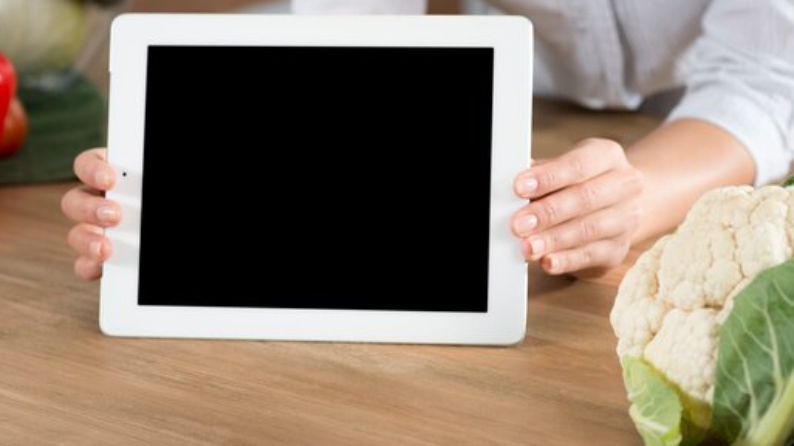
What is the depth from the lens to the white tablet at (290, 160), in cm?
116.3
